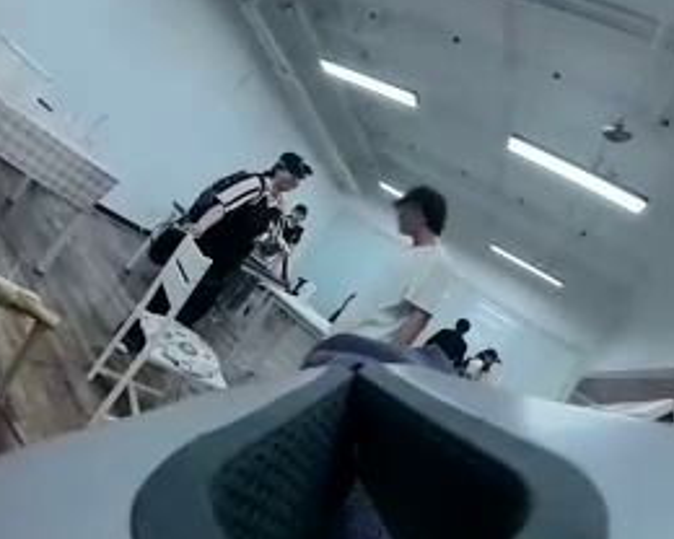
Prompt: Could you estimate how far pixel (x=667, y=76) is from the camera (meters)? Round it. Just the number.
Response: 2.10

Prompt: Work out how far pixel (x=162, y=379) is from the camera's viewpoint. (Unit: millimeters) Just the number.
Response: 2162

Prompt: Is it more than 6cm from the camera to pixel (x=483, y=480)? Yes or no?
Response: yes

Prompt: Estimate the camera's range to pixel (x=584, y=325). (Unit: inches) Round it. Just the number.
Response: 214

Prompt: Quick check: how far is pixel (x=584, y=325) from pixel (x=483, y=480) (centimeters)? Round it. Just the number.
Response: 656

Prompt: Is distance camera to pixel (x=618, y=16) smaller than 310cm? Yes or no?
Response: yes

